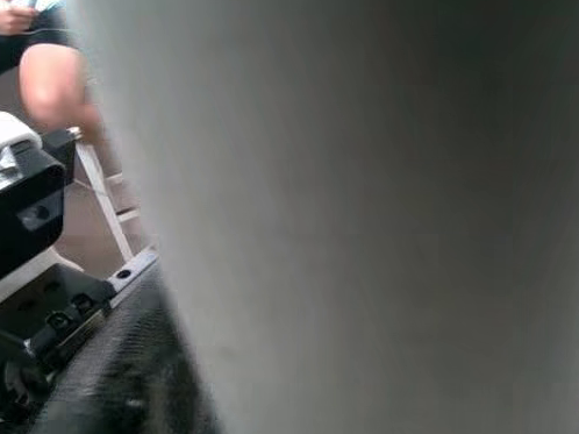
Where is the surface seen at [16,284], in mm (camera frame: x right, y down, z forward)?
(-93, 23, 159)

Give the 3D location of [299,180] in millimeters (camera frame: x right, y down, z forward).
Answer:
(1, -4, 52)

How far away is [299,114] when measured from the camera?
0.050 m

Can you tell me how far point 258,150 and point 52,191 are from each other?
0.406ft

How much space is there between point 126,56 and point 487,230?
4.6cm

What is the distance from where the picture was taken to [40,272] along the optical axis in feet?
0.541

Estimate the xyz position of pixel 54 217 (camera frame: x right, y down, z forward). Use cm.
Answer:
(-7.9, 0.0, 15.7)

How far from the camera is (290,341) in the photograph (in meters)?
0.062

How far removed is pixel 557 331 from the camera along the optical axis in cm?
6.1

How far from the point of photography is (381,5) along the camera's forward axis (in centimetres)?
4.5

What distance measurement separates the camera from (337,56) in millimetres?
47

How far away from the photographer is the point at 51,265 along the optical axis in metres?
0.169

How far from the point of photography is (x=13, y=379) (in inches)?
6.28

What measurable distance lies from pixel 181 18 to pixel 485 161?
0.117 feet

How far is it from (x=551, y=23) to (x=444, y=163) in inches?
0.66

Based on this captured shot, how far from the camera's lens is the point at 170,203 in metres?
0.060

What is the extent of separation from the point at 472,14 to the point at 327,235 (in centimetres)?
2.7

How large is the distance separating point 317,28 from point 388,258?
0.027m
